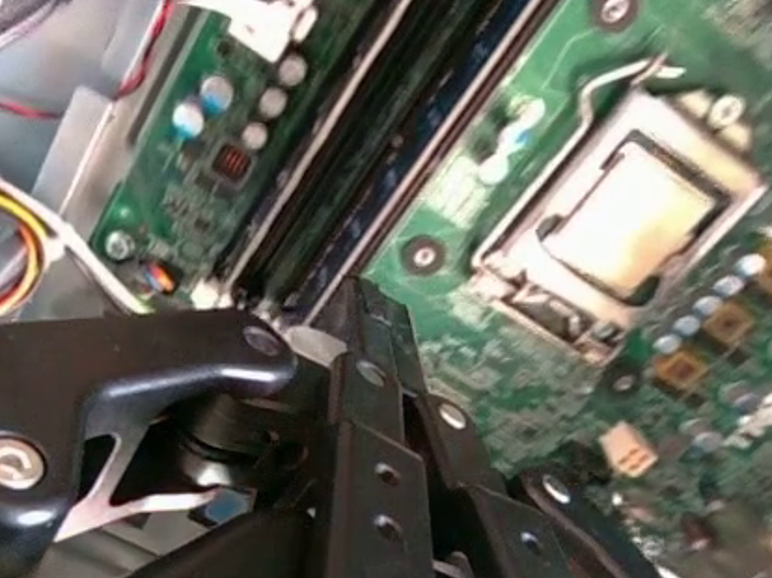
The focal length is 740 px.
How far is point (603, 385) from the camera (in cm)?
22.7
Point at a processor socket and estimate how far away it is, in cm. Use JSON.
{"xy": [629, 211], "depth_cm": 19.3}
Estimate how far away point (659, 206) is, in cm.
19.2
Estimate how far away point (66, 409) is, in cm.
8.5
